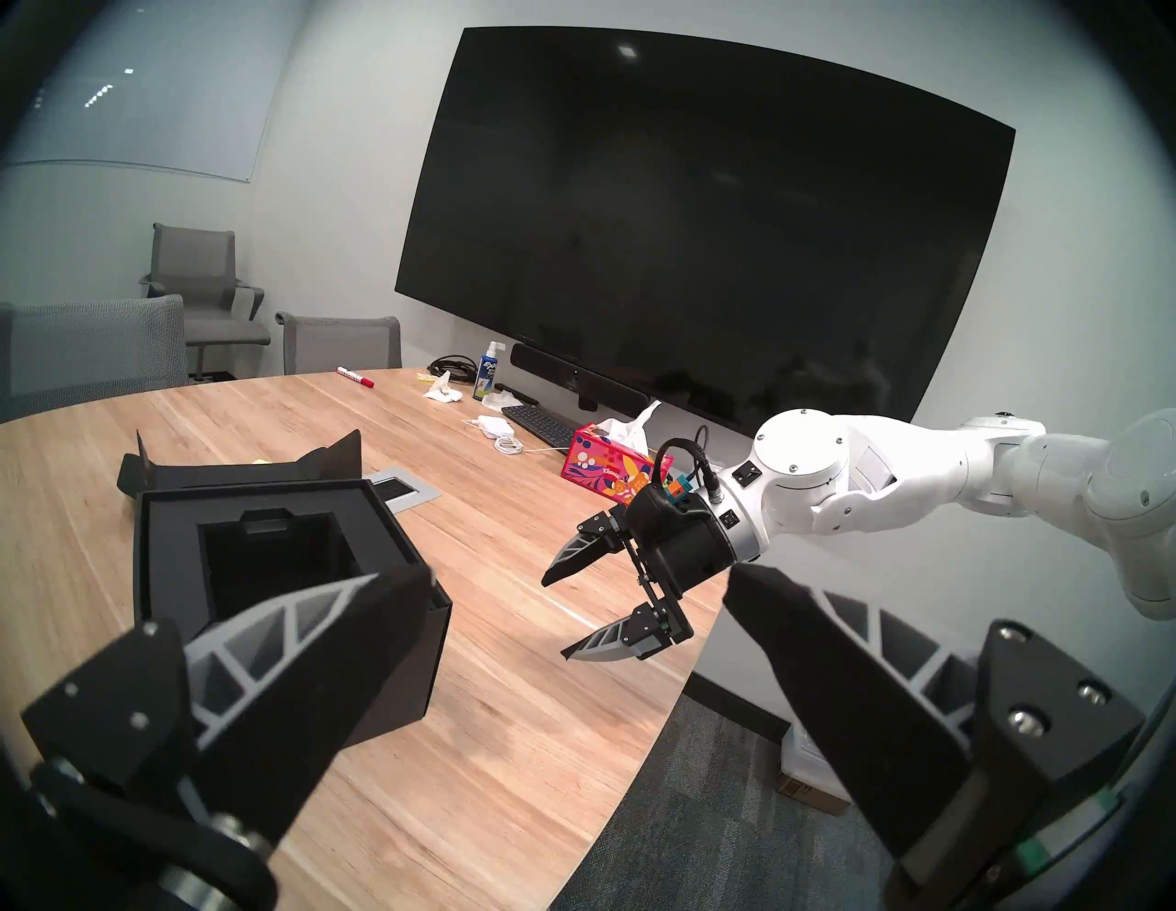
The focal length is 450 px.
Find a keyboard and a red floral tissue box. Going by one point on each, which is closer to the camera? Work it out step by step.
Keyboard: pixel (549, 428), depth ≈ 131.0 cm
Red floral tissue box: pixel (602, 466), depth ≈ 101.8 cm
Depths: 101.8 < 131.0
Answer: red floral tissue box
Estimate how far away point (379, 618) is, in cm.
9.0
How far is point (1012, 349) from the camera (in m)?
0.92
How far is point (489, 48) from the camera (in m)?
1.24
